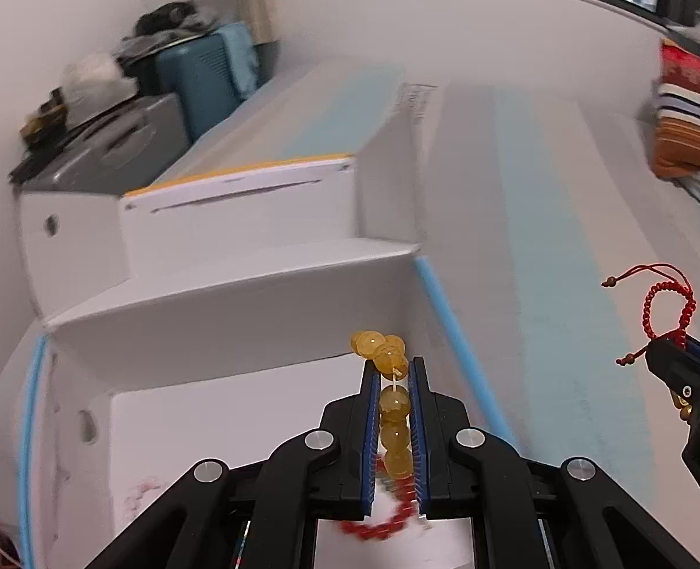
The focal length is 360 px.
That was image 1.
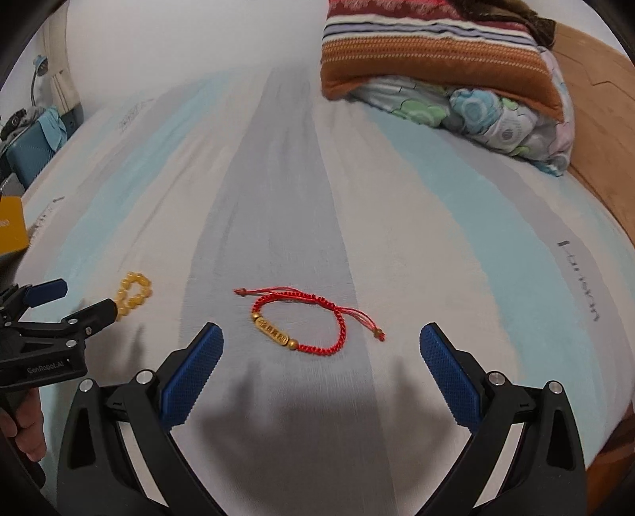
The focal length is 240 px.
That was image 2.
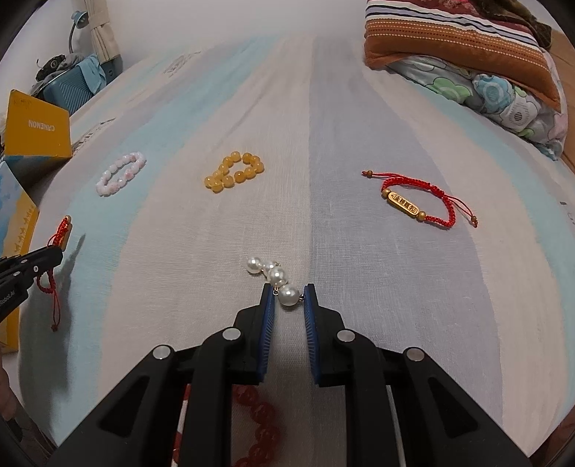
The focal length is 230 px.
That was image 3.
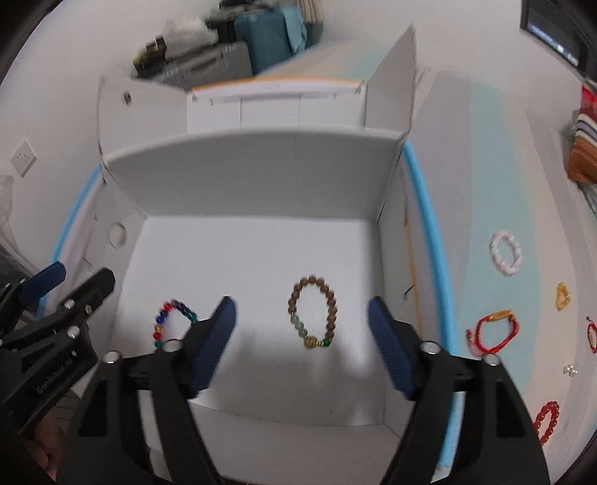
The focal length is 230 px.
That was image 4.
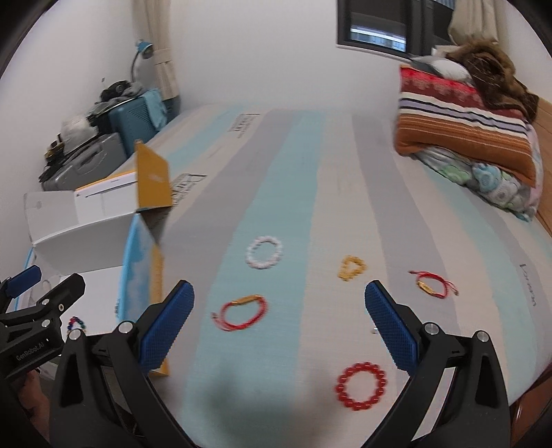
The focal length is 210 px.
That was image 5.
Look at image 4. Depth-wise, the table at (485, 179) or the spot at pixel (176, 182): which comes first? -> spot at pixel (176, 182)
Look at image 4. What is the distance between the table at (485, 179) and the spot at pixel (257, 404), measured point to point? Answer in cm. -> 49
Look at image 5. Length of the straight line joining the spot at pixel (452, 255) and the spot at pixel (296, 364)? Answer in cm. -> 40
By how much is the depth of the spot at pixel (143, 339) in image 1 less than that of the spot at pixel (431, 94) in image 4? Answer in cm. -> 27
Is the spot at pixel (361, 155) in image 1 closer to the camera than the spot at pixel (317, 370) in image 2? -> No.
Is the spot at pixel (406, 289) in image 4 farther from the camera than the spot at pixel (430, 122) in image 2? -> No.
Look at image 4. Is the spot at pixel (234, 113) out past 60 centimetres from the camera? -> No.
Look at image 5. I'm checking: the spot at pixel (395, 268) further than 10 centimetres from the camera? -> Yes.
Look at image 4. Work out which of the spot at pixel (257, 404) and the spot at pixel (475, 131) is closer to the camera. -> spot at pixel (257, 404)
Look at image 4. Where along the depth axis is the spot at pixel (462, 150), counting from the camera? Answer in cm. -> 37
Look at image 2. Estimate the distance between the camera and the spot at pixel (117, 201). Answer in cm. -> 28
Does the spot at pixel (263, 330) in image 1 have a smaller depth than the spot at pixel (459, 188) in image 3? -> No.
